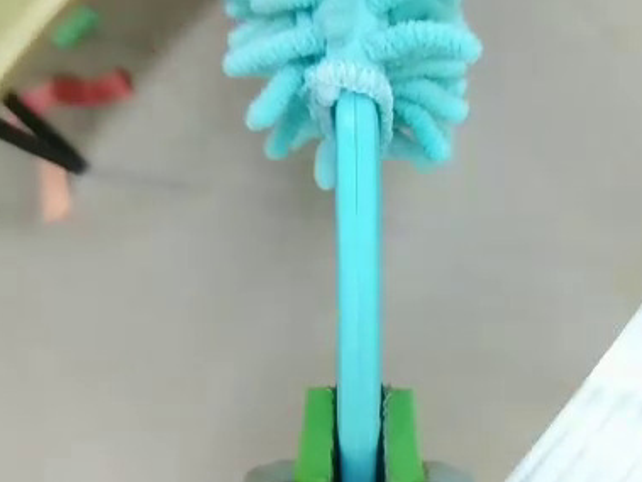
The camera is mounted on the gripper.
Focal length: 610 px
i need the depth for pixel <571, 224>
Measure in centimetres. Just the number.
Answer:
42.6
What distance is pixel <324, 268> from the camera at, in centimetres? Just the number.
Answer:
42.7
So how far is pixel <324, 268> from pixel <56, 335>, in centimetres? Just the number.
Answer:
20.6
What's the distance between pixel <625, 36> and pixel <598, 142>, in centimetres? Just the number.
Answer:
9.8
